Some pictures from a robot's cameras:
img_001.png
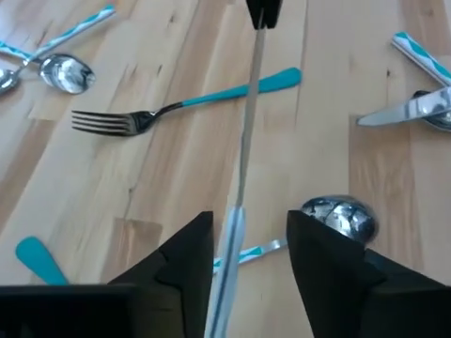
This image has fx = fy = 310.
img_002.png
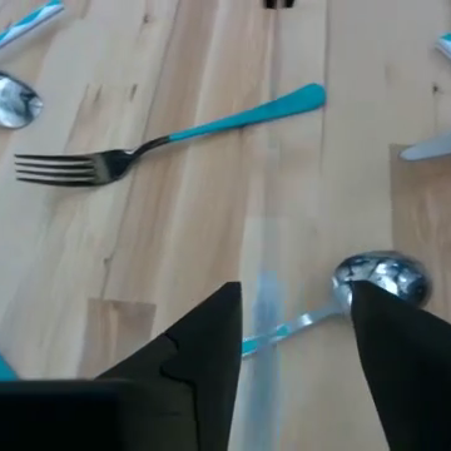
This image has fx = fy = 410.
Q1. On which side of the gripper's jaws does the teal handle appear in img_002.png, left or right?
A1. right

